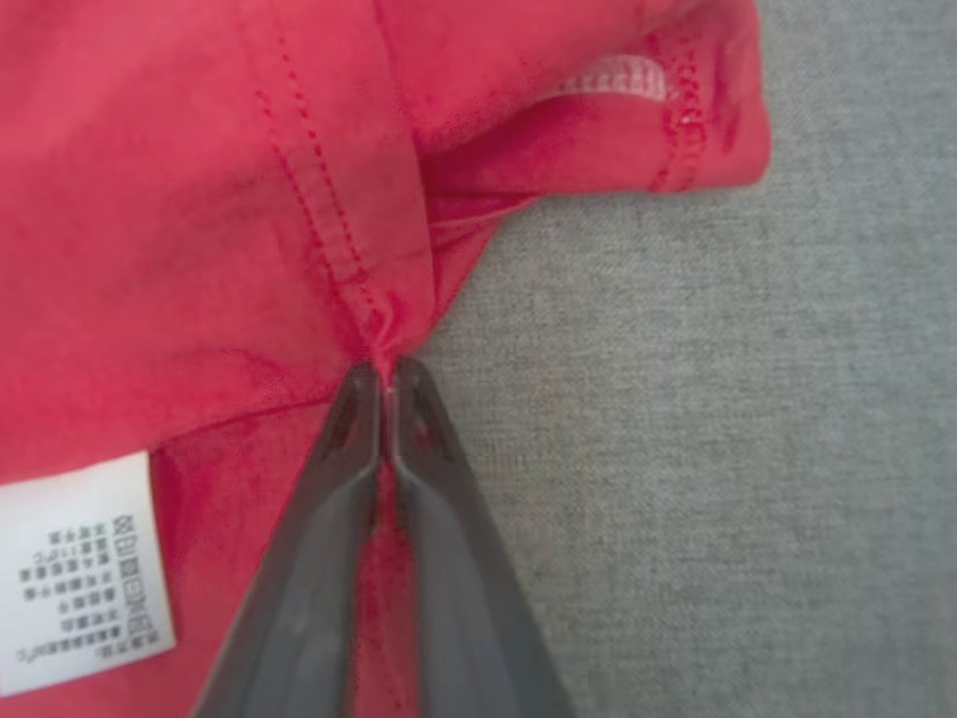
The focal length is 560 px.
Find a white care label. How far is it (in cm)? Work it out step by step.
Location: (75, 570)
Opposite edges: (56, 477), (87, 676)
Apparent span = √((87 − 56)² + (676 − 477)²) = 201 px
True span ≈ 3.4 cm
Depth = focal length × true span ÷ apparent span = 560 × 3.4 ÷ 201 = 9.5 cm
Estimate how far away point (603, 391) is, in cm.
10.1
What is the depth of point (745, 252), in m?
0.101
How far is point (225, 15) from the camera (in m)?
0.077
